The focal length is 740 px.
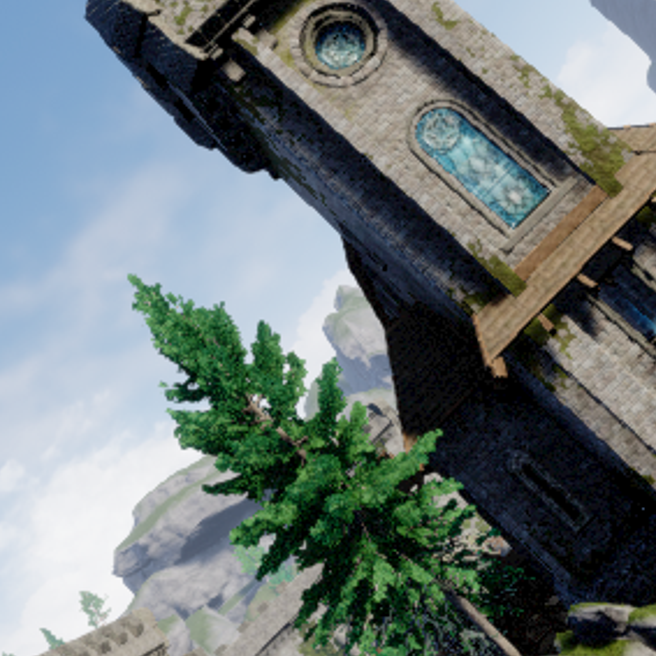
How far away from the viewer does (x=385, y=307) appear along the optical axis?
31470mm

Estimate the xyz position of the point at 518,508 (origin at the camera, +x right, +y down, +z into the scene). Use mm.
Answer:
(5177, 4838, 19471)

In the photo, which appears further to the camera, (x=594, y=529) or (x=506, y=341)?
(x=594, y=529)

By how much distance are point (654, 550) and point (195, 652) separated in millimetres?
46490

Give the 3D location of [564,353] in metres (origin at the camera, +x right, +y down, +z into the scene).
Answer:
(5.57, 0.58, 16.86)

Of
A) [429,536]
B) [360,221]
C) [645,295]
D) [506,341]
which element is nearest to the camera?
[506,341]

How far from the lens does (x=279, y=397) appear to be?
1636 cm

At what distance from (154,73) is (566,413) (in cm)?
1523

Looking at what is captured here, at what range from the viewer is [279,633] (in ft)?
252

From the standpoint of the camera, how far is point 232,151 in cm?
2487

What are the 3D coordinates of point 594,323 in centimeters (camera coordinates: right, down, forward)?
(637, -13, 1706)

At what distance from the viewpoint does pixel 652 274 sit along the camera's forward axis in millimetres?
16906

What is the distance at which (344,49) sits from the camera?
65.0 feet

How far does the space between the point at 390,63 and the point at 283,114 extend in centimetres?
307

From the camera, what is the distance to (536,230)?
17.7m

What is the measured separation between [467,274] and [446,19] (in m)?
6.89

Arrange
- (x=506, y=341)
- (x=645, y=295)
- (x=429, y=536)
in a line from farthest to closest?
(x=645, y=295) > (x=429, y=536) > (x=506, y=341)

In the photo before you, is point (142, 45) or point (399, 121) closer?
point (399, 121)

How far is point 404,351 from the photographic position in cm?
2178

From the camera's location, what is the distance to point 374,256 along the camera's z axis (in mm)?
22081

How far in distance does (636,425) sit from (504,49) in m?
10.1

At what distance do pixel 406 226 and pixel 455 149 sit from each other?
7.58 feet

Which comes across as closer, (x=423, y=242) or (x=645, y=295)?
(x=423, y=242)
